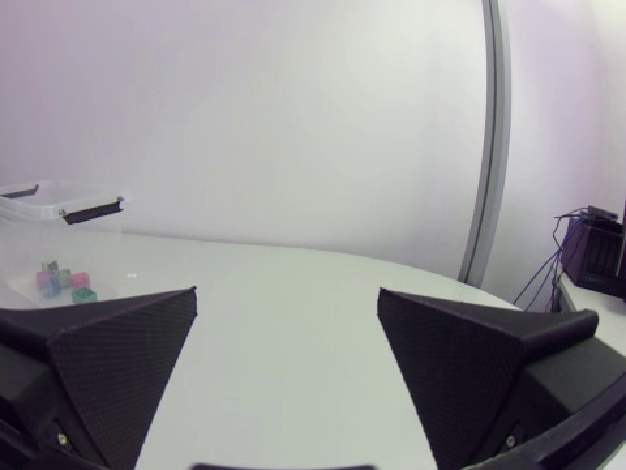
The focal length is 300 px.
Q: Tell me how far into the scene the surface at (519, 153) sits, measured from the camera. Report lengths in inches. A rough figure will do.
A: 37 in
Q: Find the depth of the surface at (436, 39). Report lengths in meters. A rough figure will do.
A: 0.73 m
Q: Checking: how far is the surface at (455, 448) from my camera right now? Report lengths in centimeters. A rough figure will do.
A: 5 cm
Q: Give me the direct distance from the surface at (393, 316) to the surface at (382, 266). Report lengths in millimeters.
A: 676 mm
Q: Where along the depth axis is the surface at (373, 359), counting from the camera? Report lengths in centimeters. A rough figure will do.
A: 38 cm
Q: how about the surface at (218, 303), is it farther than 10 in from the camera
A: Yes
